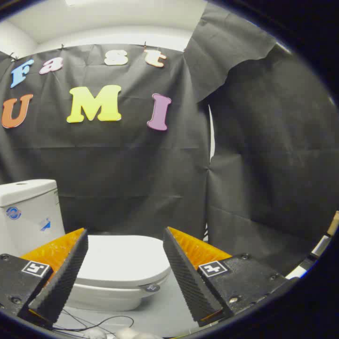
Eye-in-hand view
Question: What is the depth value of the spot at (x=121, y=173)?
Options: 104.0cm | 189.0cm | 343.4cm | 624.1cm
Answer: 104.0cm

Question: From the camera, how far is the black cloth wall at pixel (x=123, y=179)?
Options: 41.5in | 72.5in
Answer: 41.5in

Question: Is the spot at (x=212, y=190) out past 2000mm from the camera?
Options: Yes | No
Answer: No

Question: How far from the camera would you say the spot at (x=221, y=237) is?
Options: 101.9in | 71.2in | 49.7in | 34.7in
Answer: 34.7in

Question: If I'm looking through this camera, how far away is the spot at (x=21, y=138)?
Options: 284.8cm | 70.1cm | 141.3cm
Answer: 70.1cm

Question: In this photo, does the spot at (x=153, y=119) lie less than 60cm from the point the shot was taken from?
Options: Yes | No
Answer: No

